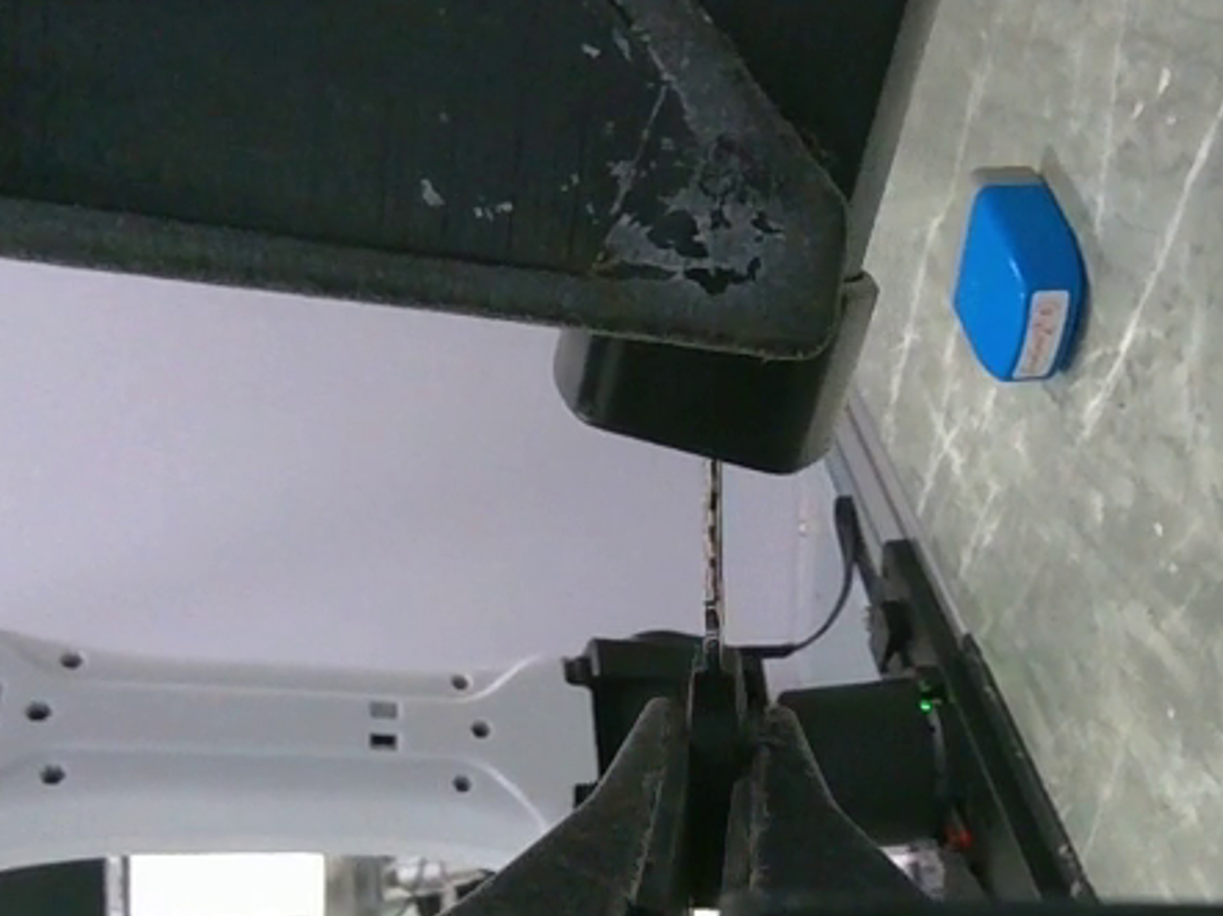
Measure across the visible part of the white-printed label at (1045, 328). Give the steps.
Real size ≈ 2.5 cm
Endpoints: (1034, 376), (1054, 290)
Size in pixels = sqrt((1054 - 1034)^2 + (376 - 290)^2) = 88 px
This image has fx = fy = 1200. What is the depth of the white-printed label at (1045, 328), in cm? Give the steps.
Depth = focal length * real size / size in pixels = 1200 * 2.5 / 88 = 34.1 cm
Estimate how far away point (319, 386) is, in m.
0.637
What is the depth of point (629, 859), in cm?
9.2
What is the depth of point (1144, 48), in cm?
27.7
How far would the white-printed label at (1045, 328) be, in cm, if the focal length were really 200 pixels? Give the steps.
Depth = focal length * real size / size in pixels = 200 * 2.5 / 88 = 5.7 cm
